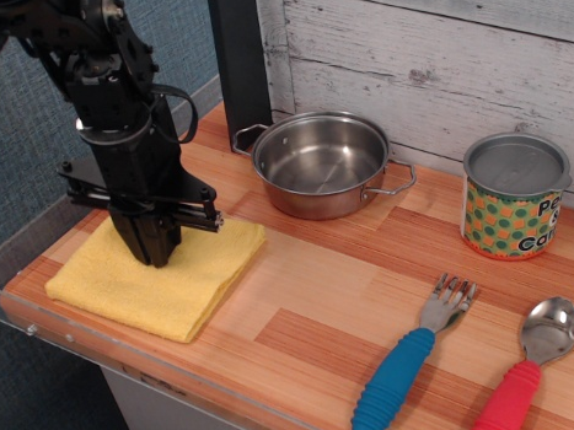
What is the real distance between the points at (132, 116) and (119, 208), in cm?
7.6
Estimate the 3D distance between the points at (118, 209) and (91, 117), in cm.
7.4
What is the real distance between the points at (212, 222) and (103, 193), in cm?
7.5
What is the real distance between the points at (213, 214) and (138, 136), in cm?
6.8
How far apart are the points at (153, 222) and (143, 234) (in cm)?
3.5
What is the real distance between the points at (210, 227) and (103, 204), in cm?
6.7
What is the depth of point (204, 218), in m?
0.459
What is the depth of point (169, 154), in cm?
46.2
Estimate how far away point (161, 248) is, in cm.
48.1
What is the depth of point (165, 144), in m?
0.454
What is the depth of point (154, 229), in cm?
46.5
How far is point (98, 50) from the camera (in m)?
0.403
